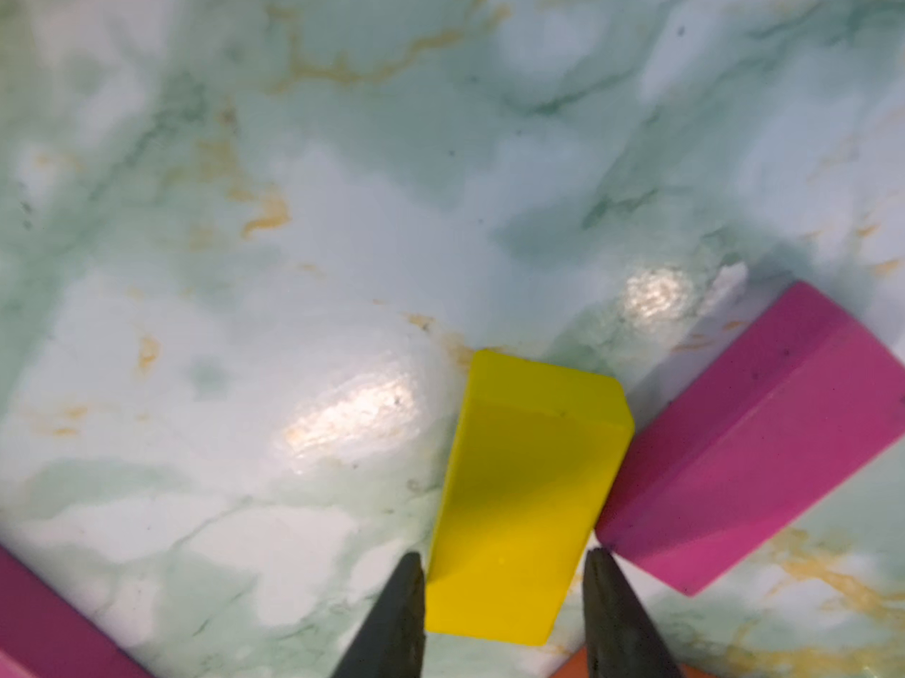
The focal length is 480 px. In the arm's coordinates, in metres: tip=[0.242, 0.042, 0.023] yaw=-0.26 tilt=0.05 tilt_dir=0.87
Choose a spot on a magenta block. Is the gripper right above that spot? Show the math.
Magenta block: pixel (804, 400)
Going straight down, the gripper lands at: (493, 569)
Error right in the image: about 0.053 m
Error up in the image: about 0.037 m
Image right, in the arm's axes = (cos(yaw), sin(yaw)) = (cos(-0.26), sin(-0.26)) = (0.966, -0.257)
Image up, in the arm's axes = (-sin(yaw), cos(yaw)) = (0.257, 0.966)
Move = error right * image right + error up * image up = 0.053 * (0.966, -0.257) + 0.037 * (0.257, 0.966) = (0.061, 0.022) m
Goal = tip + move = (0.242, 0.042) + (0.061, 0.022) = (0.303, 0.064) m
Length of the move = sqrt(0.061^2 + 0.022^2) = 0.065 m
Lined up (within 0.02 m)? 0.065 >= 0.02, so no
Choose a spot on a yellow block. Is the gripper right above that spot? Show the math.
Yellow block: pixel (543, 436)
Going straight down, the gripper lands at: (493, 569)
Error right in the image: about 0.009 m
Error up in the image: about 0.030 m
Image right, in the arm's axes = (cos(yaw), sin(yaw)) = (cos(-0.26), sin(-0.26)) = (0.966, -0.257)
Image up, in the arm's axes = (-sin(yaw), cos(yaw)) = (0.257, 0.966)
Move = error right * image right + error up * image up = 0.009 * (0.966, -0.257) + 0.030 * (0.257, 0.966) = (0.016, 0.027) m
Goal = tip + move = (0.242, 0.042) + (0.016, 0.027) = (0.258, 0.069) m
Length of the move = sqrt(0.016^2 + 0.027^2) = 0.031 m
Lined up (within 0.02 m)? 0.031 >= 0.02, so no
